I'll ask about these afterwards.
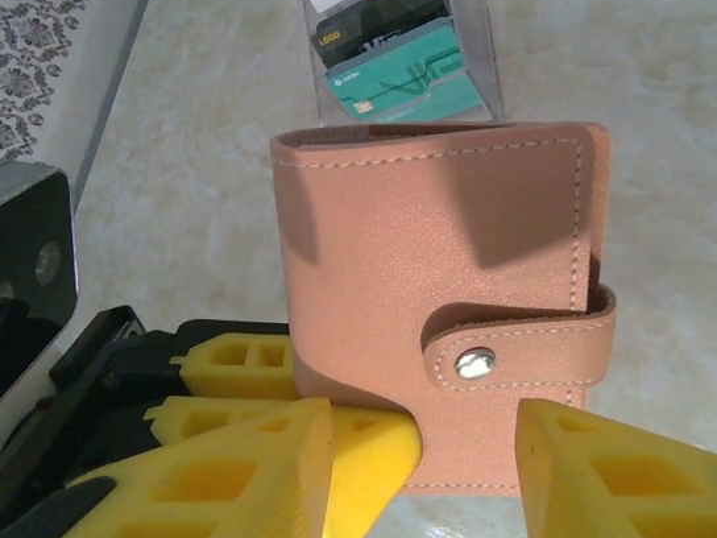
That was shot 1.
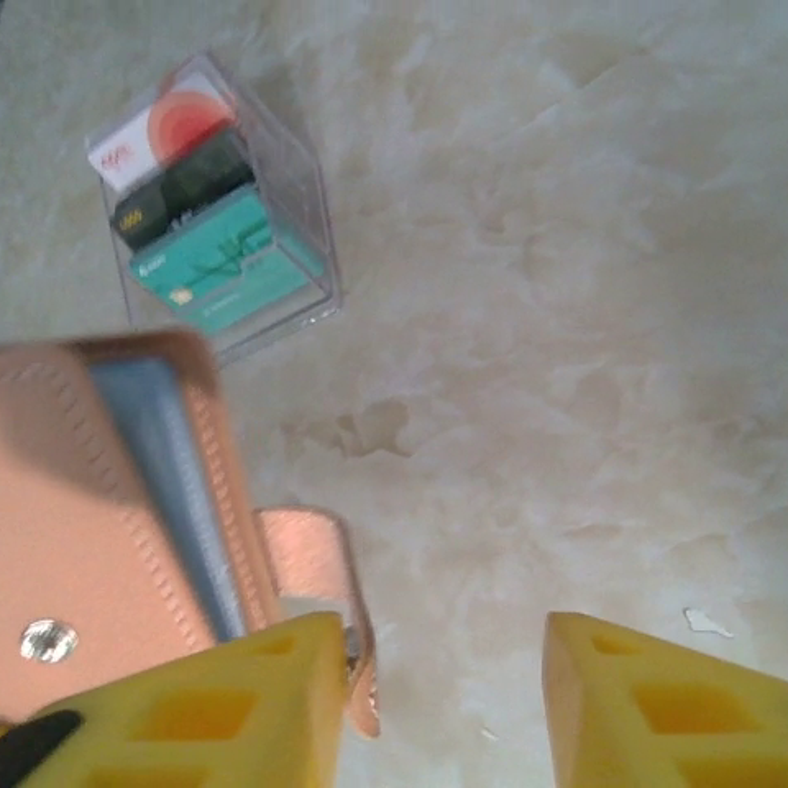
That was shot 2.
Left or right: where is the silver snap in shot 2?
left
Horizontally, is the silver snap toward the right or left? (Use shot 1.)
right
